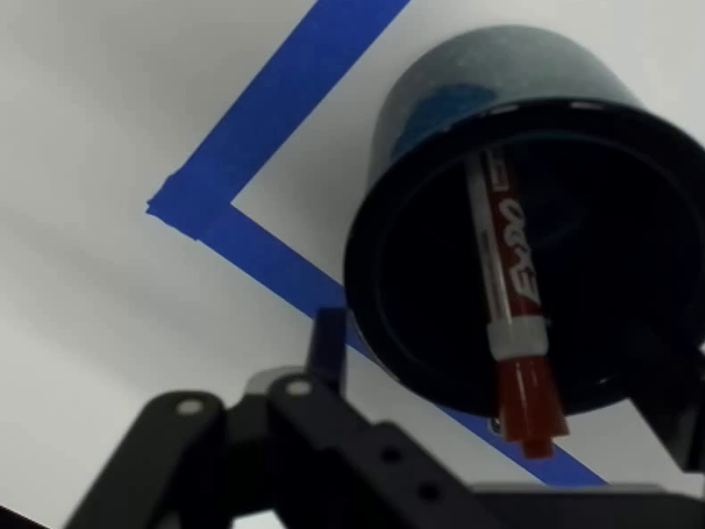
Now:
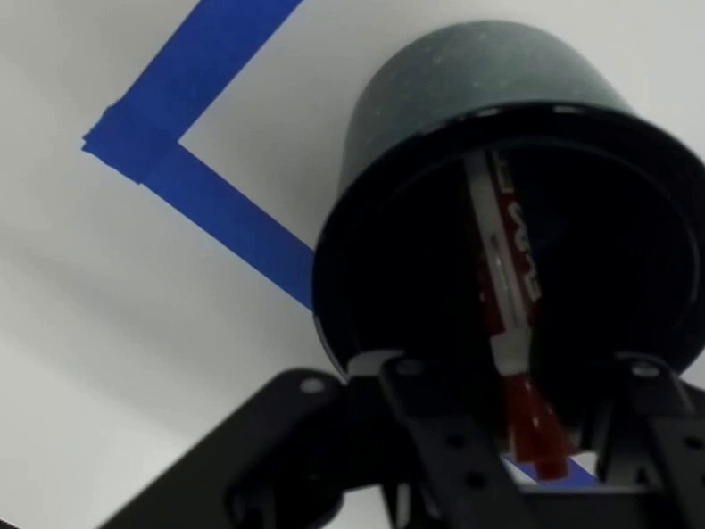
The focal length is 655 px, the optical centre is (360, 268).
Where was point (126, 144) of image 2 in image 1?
[185, 206]
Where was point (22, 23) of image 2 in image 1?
[96, 107]
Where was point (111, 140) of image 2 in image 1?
[172, 204]
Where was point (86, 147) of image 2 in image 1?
[149, 210]
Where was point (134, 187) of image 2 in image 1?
[192, 243]
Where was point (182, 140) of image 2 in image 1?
[234, 201]
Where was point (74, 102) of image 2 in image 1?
[140, 171]
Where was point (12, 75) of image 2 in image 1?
[87, 150]
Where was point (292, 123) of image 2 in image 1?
[331, 184]
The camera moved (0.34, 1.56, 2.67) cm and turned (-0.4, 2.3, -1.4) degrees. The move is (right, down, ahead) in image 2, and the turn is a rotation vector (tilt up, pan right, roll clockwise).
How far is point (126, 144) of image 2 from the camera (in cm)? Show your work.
Same point in image 1: (185, 206)
Lens distortion: small
Without the rotation = (185, 206) rotated by (0.4, -2.3, 1.4) degrees = (158, 196)
Disparity in y = 196 - 144 = 52 px
Pixels from centre = 196 - 268 = -72 px
Depth = (focal length * move down - pixels from centre * move ahead) / disparity = (655 * 1.56 - (-72) * 2.67) / 52 = (1021.8 - (-192.24)) / 52 = 1214.04 / 52 = 23.3 cm
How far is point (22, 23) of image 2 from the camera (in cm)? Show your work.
Same point in image 1: (96, 107)
Lens distortion: small
Without the rotation = (96, 107) rotated by (0.4, -2.3, 1.4) degrees = (69, 92)
Disparity in y = 92 - 23 = 69 px
Pixels from centre = 92 - 268 = -176 px
Depth = (focal length * move down - pixels from centre * move ahead) / disparity = (655 * 1.56 - (-176) * 2.67) / 69 = (1021.8 - (-469.92)) / 69 = 1491.72 / 69 = 21.6 cm
